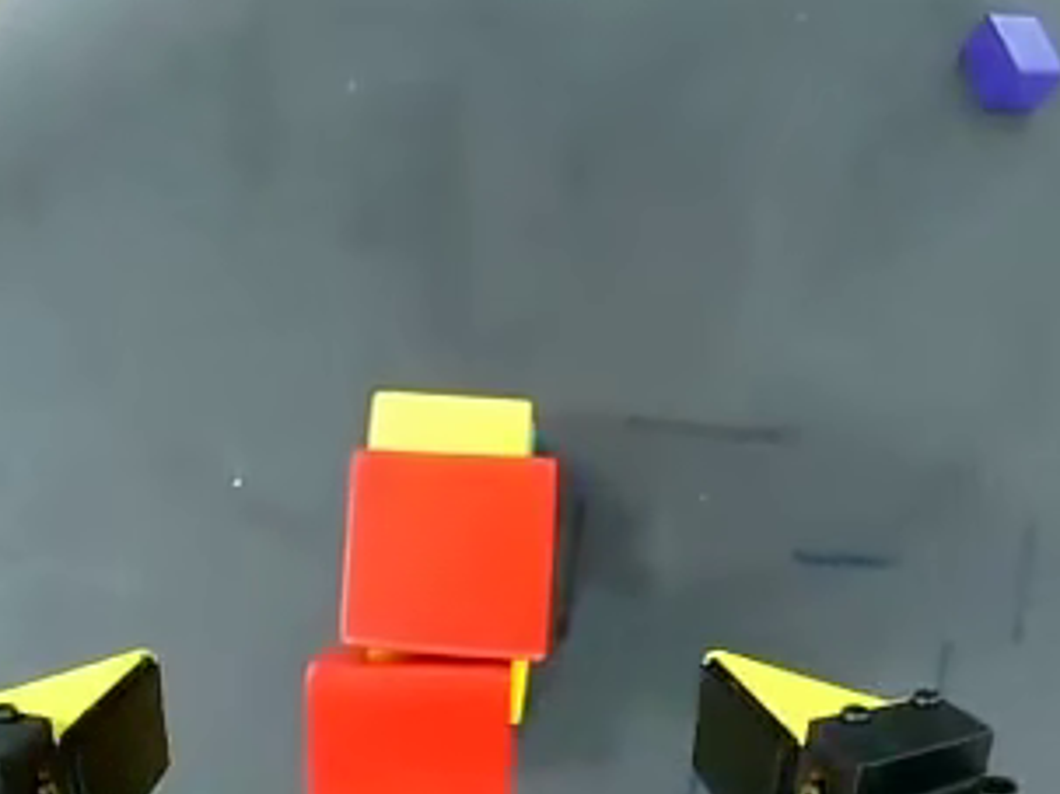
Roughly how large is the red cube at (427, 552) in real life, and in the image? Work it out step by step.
Physical span ≈ 3.0 cm
Edges: (348, 548), (554, 561)
Span in the image = √((554 − 348)² + (561 − 548)²) = 206 px
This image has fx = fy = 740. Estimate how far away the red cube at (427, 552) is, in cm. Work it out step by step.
Depth = focal length × physical span ÷ span in the image = 740 × 3.0 ÷ 206 = 10.8 cm
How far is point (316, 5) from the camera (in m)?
0.269
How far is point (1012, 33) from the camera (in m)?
0.203
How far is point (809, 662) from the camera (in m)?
0.202
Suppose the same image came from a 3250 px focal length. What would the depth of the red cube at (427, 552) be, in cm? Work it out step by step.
Depth = focal length × physical span ÷ span in the image = 3250 × 3.0 ÷ 206 = 47.3 cm
